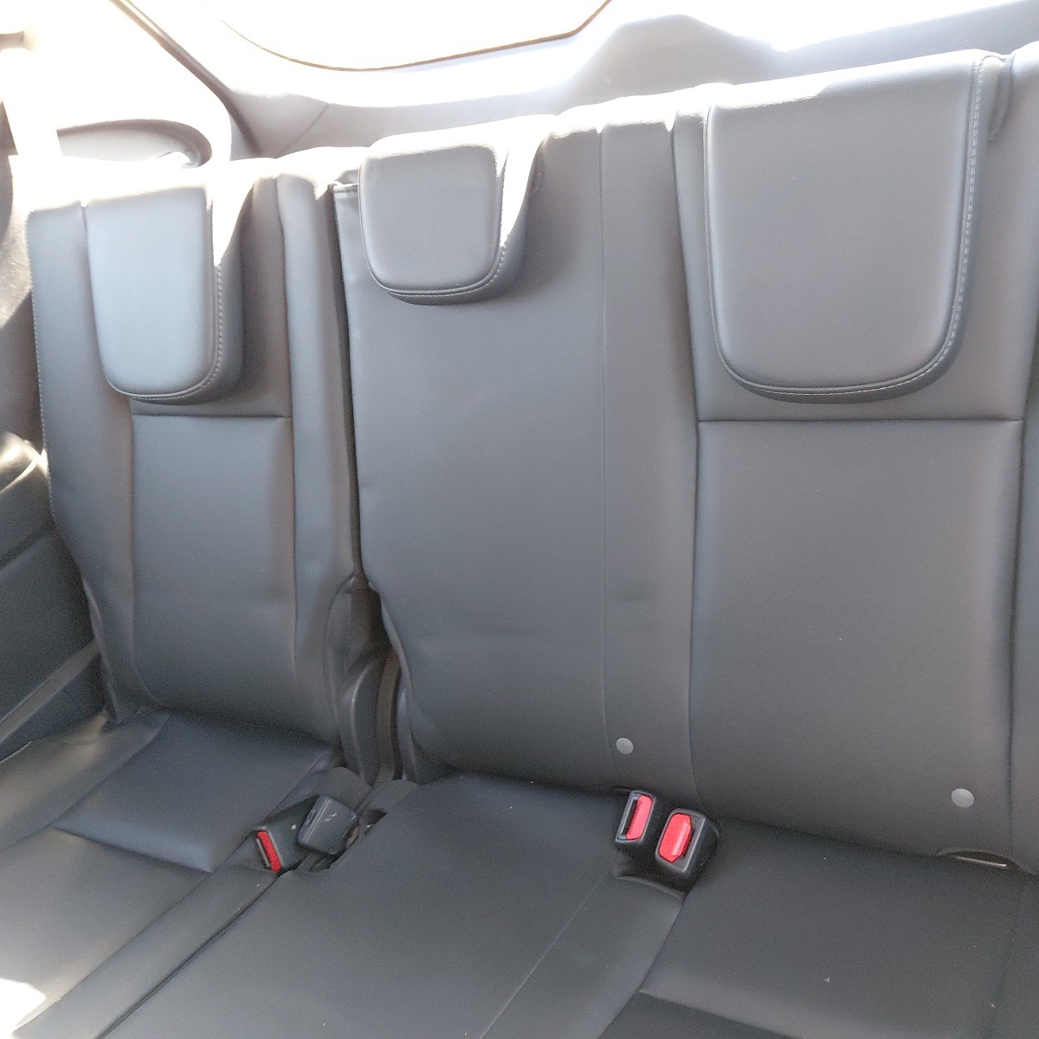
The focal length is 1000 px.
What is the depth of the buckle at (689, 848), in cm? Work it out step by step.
Edge pixels: (702, 814), (669, 879)
Real span ≈ 6.2 cm
Apparent span = √((702 − 669)² + (879 − 814)²) = 73 px
Depth = focal length × real span / apparent span = 1000 × 6.2 / 73 = 84.9 cm
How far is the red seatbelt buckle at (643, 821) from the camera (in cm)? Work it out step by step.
Edge pixels: (650, 793), (630, 852)
Real span ≈ 5.4 cm
Apparent span = √((650 − 630)² + (852 − 793)²) = 62 px
Depth = focal length × real span / apparent span = 1000 × 5.4 / 62 = 87.1 cm
